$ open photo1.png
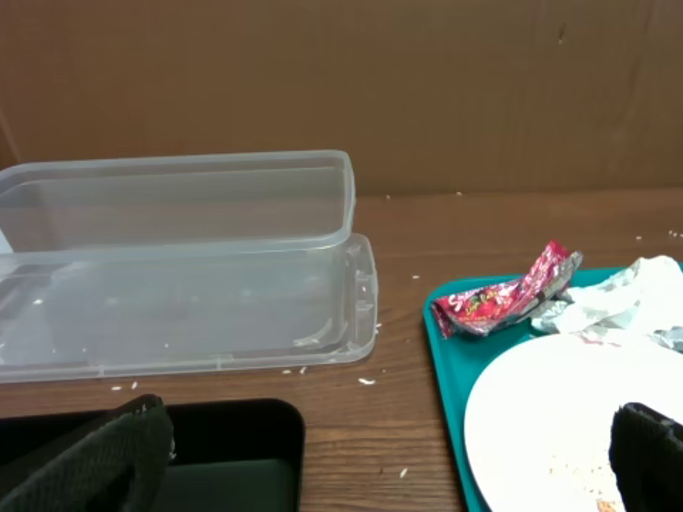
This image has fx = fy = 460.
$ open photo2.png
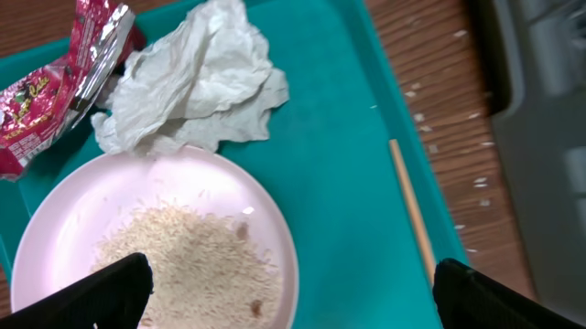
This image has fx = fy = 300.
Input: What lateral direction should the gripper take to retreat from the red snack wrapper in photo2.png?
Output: right
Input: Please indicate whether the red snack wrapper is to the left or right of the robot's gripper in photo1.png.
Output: right
